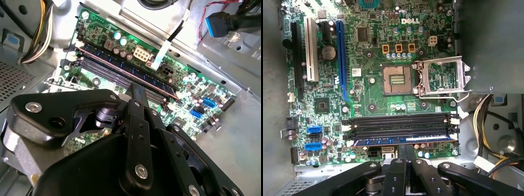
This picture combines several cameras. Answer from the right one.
- Of the two, the spot at pixel [422, 102] and the spot at pixel [506, 90], which is closest to the camera?
- The spot at pixel [506, 90].
- Range to the green motherboard at [373, 69], in millimetres?
- About 232 millimetres.
- quick q: the spot at pixel [437, 37] under 100 millimetres from the cam?
- No.
- Would you say the spot at pixel [397, 98] is behind the spot at pixel [500, 55], depth-wise, from the camera's view?
- Yes.
- Give me the range from the camera to the spot at pixel [355, 119]. Use millimetres.
- About 227 millimetres.
- How far away does the spot at pixel [420, 186] sit from the point where this was shot, in millimetres?
- About 91 millimetres.
